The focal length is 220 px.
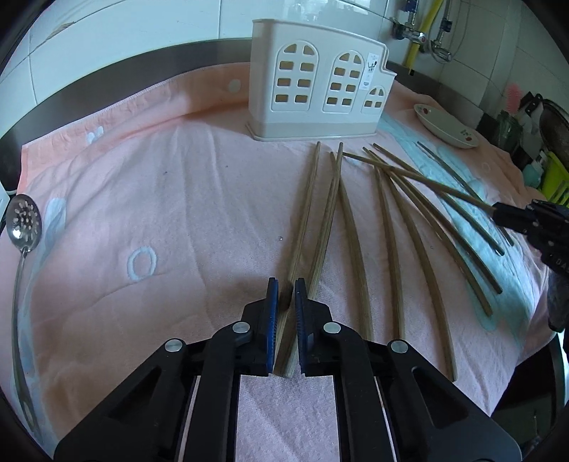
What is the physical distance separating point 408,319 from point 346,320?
49 mm

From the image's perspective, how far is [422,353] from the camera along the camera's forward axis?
111 mm

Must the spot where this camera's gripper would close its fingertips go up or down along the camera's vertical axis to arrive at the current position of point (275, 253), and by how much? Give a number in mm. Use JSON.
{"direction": "up", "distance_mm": 19}

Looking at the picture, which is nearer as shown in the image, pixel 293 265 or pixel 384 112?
pixel 293 265

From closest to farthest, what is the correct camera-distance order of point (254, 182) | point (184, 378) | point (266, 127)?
1. point (184, 378)
2. point (254, 182)
3. point (266, 127)

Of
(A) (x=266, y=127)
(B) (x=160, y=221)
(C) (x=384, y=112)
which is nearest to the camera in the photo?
(B) (x=160, y=221)

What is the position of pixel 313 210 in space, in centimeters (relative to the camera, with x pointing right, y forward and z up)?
(2.2, 17.8, 1.5)

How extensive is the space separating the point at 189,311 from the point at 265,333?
6.4cm

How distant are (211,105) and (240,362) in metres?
0.322

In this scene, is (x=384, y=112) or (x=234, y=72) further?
(x=384, y=112)

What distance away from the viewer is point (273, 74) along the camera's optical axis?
178 millimetres

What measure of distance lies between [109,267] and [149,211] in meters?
0.058

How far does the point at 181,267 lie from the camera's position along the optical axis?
0.132 metres

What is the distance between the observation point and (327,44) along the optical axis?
160 mm

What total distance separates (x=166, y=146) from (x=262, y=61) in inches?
5.60

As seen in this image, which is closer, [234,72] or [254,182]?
[254,182]

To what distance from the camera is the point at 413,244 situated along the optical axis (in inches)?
6.66

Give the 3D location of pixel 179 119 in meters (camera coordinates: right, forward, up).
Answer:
(-0.152, 0.254, 0.155)

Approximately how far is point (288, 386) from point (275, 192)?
0.147 metres

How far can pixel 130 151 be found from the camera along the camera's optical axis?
0.662ft

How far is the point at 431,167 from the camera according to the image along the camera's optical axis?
0.873ft

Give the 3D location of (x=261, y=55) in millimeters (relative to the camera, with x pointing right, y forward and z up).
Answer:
(-25, 165, 172)

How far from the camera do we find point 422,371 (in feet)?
0.166

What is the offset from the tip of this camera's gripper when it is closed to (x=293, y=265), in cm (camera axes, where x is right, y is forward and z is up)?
(0.5, 1.3, 1.1)

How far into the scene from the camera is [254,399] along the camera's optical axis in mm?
90

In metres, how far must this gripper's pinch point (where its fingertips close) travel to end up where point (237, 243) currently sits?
0.046

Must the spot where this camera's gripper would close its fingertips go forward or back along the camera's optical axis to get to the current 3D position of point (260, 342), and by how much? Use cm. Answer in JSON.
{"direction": "back", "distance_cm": 5.6}
